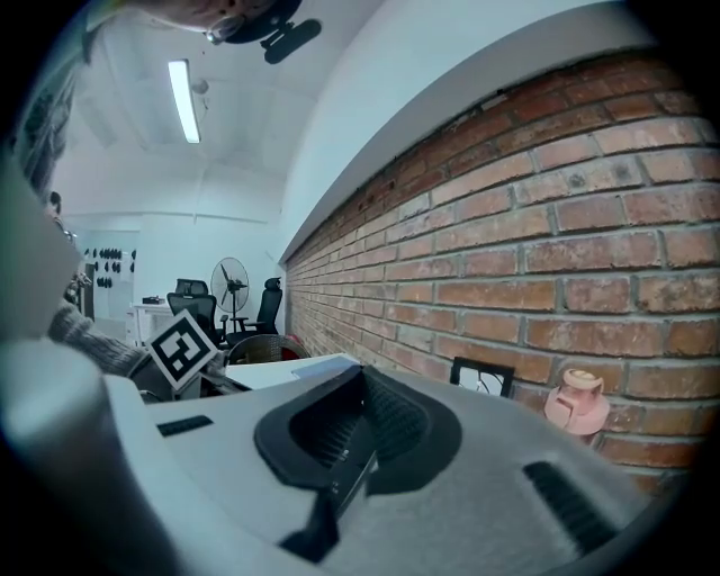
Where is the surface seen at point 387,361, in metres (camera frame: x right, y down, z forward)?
(0.078, 0.233, 0.492)

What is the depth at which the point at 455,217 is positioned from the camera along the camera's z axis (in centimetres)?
32.7

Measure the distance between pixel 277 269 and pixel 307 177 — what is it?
1996mm

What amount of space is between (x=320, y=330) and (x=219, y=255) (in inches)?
92.98

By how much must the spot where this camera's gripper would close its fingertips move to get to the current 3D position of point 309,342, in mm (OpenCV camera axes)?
(-396, 389, 1143)

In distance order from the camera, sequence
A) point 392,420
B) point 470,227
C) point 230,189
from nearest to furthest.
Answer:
point 392,420 → point 470,227 → point 230,189

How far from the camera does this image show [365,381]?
9.8cm

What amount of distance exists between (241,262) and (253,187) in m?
1.323

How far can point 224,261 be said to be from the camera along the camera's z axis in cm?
203.8

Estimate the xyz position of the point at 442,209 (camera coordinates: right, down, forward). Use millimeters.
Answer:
(186, -175, 353)

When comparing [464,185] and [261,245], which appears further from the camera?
[261,245]

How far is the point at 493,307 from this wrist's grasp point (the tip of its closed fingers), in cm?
28.5

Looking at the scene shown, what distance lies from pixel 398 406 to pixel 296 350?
1.287m

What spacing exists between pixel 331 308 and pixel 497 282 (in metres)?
0.769

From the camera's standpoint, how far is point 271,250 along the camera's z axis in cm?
259.0

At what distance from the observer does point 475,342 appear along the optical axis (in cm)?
28.2

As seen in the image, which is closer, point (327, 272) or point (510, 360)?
point (510, 360)

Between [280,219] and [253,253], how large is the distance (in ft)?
2.298

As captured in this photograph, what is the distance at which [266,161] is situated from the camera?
2.198m

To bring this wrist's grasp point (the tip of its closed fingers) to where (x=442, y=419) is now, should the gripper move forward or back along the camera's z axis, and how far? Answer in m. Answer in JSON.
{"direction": "back", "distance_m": 0.053}

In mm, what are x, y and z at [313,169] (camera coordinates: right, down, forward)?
(-290, -695, 879)

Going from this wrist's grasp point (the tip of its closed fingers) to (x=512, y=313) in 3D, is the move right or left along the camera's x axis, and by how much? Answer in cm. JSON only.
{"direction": "right", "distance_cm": 25.9}

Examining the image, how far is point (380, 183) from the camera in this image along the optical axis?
1.819 ft

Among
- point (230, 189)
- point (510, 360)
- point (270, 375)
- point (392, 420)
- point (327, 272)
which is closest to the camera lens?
point (392, 420)

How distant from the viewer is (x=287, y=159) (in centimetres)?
221.3

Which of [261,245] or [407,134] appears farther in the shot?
[261,245]

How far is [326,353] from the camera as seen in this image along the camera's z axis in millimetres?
936
